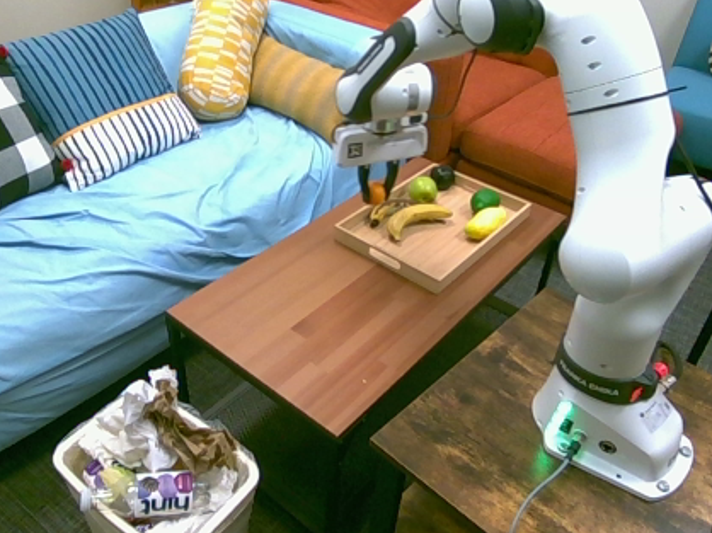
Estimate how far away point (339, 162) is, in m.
1.347
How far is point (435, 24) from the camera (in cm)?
99.8
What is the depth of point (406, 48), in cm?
103.1
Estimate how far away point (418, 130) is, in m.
1.365
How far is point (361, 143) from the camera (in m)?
1.345
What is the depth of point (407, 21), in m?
1.027
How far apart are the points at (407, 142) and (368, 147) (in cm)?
8.7
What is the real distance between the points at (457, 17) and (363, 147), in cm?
42.0
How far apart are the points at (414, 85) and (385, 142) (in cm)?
19.2
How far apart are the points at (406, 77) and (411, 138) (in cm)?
21.1
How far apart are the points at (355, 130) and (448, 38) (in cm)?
36.3
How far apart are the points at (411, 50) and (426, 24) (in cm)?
4.4
